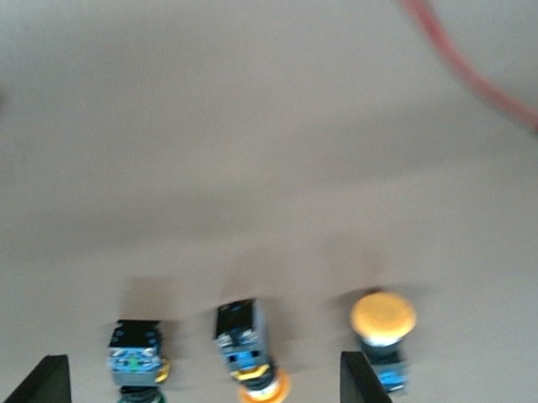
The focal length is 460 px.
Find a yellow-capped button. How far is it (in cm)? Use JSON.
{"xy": [383, 316], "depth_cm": 30.8}
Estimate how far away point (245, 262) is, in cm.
32.3
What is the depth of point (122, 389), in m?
0.34
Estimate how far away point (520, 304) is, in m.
0.34
